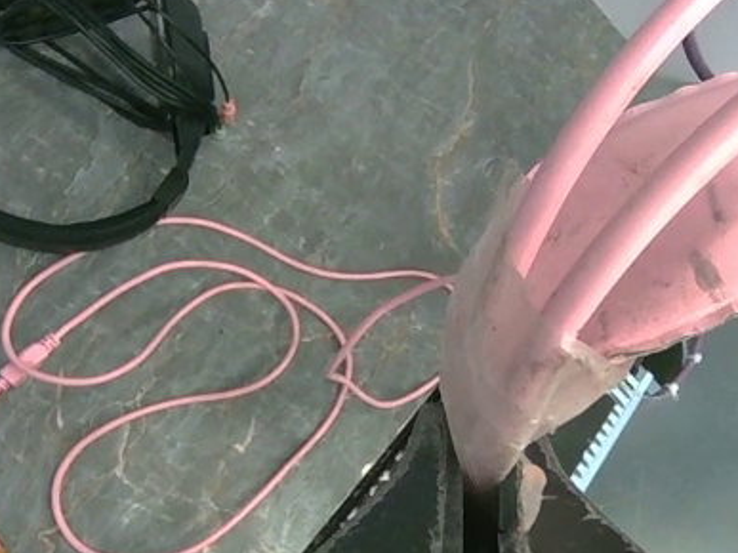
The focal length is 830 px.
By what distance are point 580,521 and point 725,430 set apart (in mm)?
654

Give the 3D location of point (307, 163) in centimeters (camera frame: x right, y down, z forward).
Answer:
(-4.0, -7.9, 59.4)

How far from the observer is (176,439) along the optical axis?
490 millimetres

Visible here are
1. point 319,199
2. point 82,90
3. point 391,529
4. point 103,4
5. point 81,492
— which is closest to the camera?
point 391,529

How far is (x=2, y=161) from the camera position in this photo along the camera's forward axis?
509 mm

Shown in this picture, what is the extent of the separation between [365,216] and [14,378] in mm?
248

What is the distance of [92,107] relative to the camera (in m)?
0.543

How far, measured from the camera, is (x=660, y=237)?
0.336 ft

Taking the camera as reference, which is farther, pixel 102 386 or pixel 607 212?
pixel 102 386

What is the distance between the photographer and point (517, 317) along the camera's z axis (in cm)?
10.1

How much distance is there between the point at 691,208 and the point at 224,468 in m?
0.429

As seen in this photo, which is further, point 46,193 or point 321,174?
point 321,174

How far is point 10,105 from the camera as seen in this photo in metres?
0.522

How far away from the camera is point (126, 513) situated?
1.527 ft

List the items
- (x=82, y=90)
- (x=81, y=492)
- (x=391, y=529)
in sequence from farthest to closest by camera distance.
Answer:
(x=82, y=90) > (x=81, y=492) > (x=391, y=529)

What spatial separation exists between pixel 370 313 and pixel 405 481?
0.468 m

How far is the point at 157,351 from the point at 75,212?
9.5 cm

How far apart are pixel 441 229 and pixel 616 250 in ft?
1.742

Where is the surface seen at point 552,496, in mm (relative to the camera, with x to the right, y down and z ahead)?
(22, 26, 94)

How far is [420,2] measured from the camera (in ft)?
2.289

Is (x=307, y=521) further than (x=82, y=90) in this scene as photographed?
No

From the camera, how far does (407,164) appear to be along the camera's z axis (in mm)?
631

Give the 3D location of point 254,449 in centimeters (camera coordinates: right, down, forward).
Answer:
(-6.7, 10.4, 50.6)
